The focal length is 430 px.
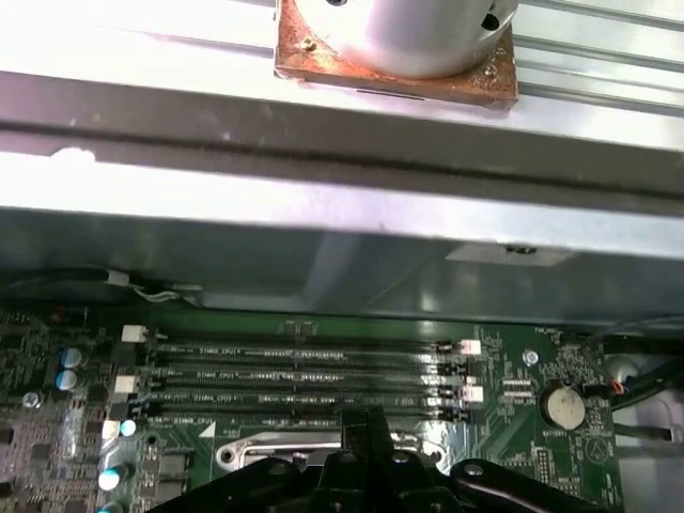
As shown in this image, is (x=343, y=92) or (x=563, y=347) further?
(x=343, y=92)

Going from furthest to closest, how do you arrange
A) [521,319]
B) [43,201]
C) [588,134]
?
[588,134] → [521,319] → [43,201]

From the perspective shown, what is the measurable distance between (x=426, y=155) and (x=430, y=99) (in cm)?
23.2

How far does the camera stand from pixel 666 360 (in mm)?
242

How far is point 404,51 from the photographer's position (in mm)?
247

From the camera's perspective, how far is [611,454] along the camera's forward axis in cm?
21.0

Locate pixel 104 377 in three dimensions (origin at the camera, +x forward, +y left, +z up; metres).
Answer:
(0.182, 0.102, -0.051)

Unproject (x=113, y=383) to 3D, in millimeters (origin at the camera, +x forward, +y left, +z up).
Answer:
(181, 97, -53)

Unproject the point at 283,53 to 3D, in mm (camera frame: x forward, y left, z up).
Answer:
(253, 34, 124)

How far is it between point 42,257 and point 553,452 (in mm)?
230

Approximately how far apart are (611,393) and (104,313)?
24.0 cm

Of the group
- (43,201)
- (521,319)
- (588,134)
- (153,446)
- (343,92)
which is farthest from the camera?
(588,134)

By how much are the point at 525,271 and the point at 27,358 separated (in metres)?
0.200

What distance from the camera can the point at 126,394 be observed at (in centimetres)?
16.9

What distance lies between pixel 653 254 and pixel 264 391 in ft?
0.529

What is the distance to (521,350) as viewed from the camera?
216mm

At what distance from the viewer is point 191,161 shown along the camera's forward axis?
0.057 metres

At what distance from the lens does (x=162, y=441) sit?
0.590 feet

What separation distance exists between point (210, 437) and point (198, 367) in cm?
3.1

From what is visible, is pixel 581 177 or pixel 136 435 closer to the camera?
pixel 581 177

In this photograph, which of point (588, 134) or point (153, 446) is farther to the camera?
point (588, 134)

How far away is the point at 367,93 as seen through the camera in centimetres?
26.4

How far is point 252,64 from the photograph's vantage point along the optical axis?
0.256 metres
